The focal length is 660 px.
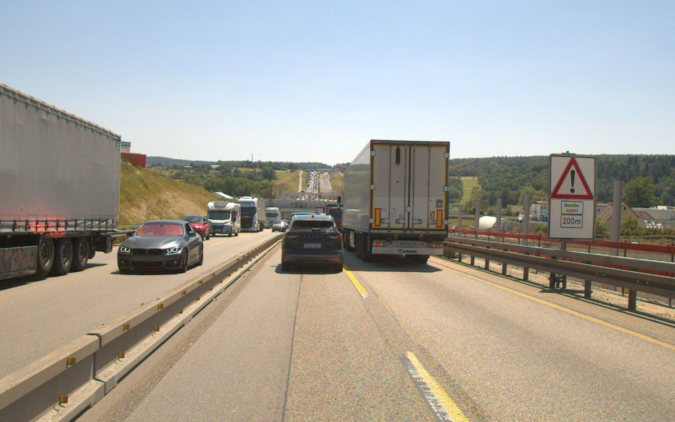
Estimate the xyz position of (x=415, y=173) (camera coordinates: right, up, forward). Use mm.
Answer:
(2510, 1150, 21357)

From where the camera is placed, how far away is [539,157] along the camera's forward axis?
16.5 metres

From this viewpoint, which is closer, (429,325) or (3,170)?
(429,325)

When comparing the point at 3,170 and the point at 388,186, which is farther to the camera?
the point at 388,186

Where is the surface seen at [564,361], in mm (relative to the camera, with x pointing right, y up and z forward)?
(2484, -1573, 7303)

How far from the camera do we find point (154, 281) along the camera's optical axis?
50.6 ft

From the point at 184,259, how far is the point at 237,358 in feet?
37.9

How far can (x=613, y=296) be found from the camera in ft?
46.7

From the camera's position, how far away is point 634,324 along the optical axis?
10185 millimetres

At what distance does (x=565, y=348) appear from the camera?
8.06m

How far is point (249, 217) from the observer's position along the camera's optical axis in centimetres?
7718

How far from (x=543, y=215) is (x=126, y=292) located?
392 inches

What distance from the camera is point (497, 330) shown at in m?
9.36

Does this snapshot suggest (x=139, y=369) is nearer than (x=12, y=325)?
Yes

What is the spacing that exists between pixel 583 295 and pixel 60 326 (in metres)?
10.4

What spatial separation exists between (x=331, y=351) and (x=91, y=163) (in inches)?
517

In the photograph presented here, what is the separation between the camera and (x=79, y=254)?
17863 millimetres

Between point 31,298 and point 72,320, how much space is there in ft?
10.3

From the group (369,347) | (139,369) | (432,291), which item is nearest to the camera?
(139,369)

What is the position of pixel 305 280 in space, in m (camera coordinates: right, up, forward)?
(-0.79, -1.63, 16.29)

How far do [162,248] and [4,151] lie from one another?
586 cm

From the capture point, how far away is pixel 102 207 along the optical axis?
19507 millimetres

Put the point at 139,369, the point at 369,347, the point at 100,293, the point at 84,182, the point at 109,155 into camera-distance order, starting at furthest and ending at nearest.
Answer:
the point at 109,155 → the point at 84,182 → the point at 100,293 → the point at 369,347 → the point at 139,369
